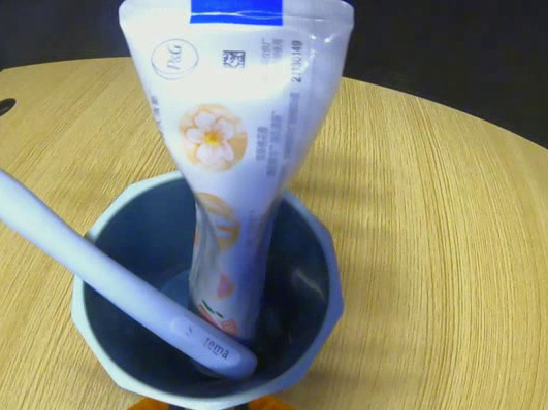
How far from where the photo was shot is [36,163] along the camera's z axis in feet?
0.98

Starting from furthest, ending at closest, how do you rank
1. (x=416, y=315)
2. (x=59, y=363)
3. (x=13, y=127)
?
(x=13, y=127) → (x=416, y=315) → (x=59, y=363)

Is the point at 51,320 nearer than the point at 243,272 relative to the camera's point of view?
No

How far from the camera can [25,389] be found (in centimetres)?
16.2

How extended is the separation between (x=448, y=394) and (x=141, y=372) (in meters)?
0.26

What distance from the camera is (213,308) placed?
0.348 feet

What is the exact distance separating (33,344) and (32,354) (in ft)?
0.03

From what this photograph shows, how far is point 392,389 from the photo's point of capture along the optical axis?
0.21 metres

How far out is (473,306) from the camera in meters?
0.26

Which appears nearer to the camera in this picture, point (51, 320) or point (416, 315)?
point (51, 320)

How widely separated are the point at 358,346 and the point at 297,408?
0.07 m

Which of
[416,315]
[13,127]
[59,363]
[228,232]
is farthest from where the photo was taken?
[13,127]

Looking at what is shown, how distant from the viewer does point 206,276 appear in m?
0.10

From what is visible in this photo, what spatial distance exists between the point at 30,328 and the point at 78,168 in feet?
0.63

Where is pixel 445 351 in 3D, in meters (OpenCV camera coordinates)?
(0.155, 0.131, 0.229)

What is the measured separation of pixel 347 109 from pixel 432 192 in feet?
0.49

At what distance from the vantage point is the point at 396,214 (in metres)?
0.31

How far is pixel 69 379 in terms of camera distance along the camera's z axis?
0.582 feet

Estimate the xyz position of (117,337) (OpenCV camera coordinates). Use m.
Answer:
(-0.053, 0.052, 0.097)

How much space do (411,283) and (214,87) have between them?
257 millimetres

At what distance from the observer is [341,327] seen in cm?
23.4

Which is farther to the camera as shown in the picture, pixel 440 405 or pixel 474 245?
pixel 474 245

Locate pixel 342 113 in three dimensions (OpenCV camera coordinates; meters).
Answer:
(0.086, -0.126, 0.383)
